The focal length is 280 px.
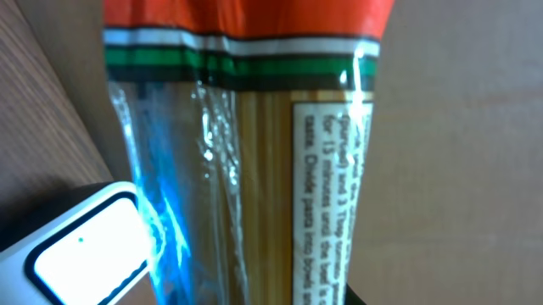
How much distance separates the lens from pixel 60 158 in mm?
258

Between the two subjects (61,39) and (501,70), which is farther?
(61,39)

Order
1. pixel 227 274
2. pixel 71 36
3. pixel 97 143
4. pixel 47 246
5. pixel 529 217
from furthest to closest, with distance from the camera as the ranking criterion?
pixel 97 143
pixel 71 36
pixel 529 217
pixel 47 246
pixel 227 274

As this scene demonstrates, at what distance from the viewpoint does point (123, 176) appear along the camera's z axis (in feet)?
1.037

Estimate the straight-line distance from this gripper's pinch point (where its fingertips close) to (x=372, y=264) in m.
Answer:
0.244

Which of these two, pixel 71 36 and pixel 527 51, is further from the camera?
pixel 71 36

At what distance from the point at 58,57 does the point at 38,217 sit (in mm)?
160

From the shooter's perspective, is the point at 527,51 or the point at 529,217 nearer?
the point at 527,51

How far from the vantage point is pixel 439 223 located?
0.830 ft

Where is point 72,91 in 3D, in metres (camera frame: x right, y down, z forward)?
(-0.200, -0.061, 0.277)

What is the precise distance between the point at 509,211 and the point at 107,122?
394mm

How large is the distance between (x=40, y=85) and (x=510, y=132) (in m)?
0.399

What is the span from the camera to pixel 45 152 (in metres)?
0.247

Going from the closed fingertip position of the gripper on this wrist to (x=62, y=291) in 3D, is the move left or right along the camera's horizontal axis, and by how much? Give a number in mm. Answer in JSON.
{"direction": "left", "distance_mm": 140}

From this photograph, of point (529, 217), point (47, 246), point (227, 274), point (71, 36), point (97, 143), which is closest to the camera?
point (227, 274)

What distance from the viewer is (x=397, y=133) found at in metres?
0.228

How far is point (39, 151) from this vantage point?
9.54 inches

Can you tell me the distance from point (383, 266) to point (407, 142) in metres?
0.143

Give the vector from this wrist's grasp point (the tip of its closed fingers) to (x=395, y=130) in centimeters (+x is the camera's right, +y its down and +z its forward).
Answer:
(10.5, -5.2, 13.3)

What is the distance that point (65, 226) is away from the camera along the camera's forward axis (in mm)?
187

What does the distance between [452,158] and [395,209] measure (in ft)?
0.220

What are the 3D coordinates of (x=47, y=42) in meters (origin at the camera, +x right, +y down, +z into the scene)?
(-0.213, -0.104, 0.261)

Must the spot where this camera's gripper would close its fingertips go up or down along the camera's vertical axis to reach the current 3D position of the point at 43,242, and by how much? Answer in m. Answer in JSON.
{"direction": "down", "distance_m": 0.025}

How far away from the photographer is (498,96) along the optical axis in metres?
0.199

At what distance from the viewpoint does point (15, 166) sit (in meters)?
0.225

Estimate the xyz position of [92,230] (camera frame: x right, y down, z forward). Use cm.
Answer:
(-13.0, 5.8, 20.0)

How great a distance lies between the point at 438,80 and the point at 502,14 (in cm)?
5.2
